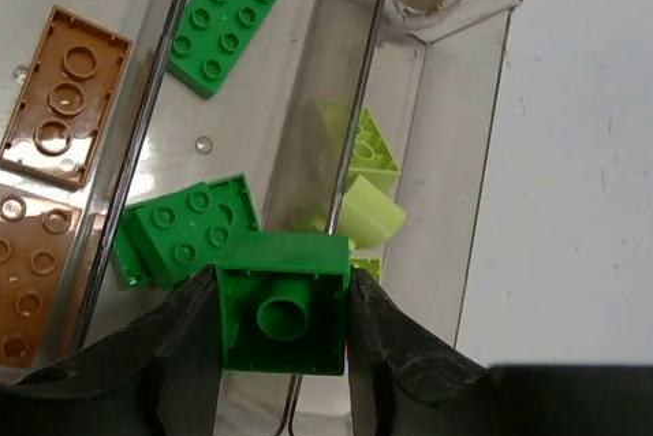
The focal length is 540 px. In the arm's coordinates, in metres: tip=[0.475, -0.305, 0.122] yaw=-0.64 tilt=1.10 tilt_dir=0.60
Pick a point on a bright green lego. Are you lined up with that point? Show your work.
Bright green lego: pixel (231, 3)
Where the gripper would land, going straight down: (286, 279)
Error right in the picture ≈ 0.019 m, after correcting for the viewing angle (in raw pixels, the point is left of the landing spot)
Error up in the picture ≈ 0.127 m
Picture right, in the arm's axes = (cos(yaw), sin(yaw)) = (cos(-0.64), sin(-0.64)) = (0.802, -0.597)
Picture up, in the arm's axes = (-sin(yaw), cos(yaw)) = (0.597, 0.802)
Move = error right * picture right + error up * picture up = 0.019 * (0.802, -0.597) + 0.127 * (0.597, 0.802) = (0.091, 0.091) m
Target = tip + move = (0.475, -0.305) + (0.091, 0.091) = (0.566, -0.214) m
Distance to move = sqrt(0.091^2 + 0.091^2) = 0.129 m
Lined up (within 0.02 m)? 0.129 >= 0.02, so no
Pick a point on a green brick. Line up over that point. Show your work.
Green brick: pixel (181, 231)
Where the gripper would land, going straight down: (286, 279)
Error right in the picture ≈ -0.007 m
Error up in the picture ≈ 0.019 m
Picture right, in the arm's axes = (cos(yaw), sin(yaw)) = (cos(-0.64), sin(-0.64)) = (0.802, -0.597)
Picture up, in the arm's axes = (-sin(yaw), cos(yaw)) = (0.597, 0.802)
Move = error right * picture right + error up * picture up = -0.007 * (0.802, -0.597) + 0.019 * (0.597, 0.802) = (0.006, 0.019) m
Target = tip + move = (0.475, -0.305) + (0.006, 0.019) = (0.481, -0.286) m
Distance to move = sqrt(0.006^2 + 0.019^2) = 0.01992 m
Lined up before the move (within 0.02 m)? 0.01992 < 0.02, so yes
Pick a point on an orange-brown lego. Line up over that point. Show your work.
Orange-brown lego: pixel (67, 92)
Where the gripper would land, going straight down: (286, 279)
Error right in the picture ≈ -0.048 m
Error up in the picture ≈ 0.074 m
Picture right, in the arm's axes = (cos(yaw), sin(yaw)) = (cos(-0.64), sin(-0.64)) = (0.802, -0.597)
Picture up, in the arm's axes = (-sin(yaw), cos(yaw)) = (0.597, 0.802)
Move = error right * picture right + error up * picture up = -0.048 * (0.802, -0.597) + 0.074 * (0.597, 0.802) = (0.006, 0.088) m
Target = tip + move = (0.475, -0.305) + (0.006, 0.088) = (0.481, -0.217) m
Distance to move = sqrt(0.006^2 + 0.088^2) = 0.088 m
Lined up before the move (within 0.02 m)? 0.088 >= 0.02, so no
